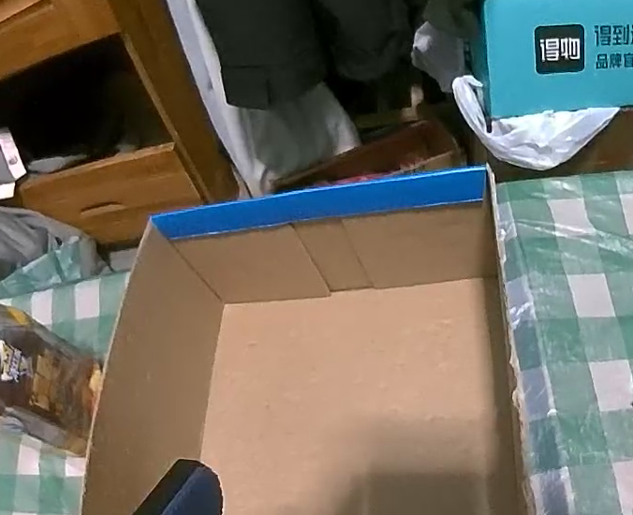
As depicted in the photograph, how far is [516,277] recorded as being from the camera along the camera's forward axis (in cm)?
37.6

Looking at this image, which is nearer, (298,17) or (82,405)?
(82,405)

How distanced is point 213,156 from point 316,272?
56.5 cm

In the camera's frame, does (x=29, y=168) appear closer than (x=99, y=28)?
No

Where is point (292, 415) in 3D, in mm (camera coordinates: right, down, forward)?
(-19, 106, 380)

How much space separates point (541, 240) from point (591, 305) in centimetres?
6.2

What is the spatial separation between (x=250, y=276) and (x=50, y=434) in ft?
0.617

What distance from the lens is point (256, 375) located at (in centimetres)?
40.7

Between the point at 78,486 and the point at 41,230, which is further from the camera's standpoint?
the point at 41,230

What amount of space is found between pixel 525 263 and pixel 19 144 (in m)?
0.922

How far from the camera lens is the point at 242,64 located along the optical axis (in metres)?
0.598

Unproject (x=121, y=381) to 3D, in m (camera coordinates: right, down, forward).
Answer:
(-0.120, 0.071, 0.327)

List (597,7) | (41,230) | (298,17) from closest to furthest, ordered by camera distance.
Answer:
(597,7), (298,17), (41,230)

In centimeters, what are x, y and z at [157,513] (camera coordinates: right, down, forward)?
(-2.9, 4.2, 8.8)

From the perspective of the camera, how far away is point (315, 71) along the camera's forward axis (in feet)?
2.013

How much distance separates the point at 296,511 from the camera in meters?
0.339

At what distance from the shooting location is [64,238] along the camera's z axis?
93.8 centimetres

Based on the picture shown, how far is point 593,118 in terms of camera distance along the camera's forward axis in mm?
531

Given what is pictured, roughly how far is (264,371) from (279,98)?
1.068 ft

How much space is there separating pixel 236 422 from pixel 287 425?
0.129 ft

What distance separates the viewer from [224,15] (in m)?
0.568

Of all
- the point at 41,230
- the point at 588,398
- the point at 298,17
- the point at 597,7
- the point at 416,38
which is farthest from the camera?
the point at 41,230

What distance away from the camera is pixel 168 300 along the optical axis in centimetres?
38.8
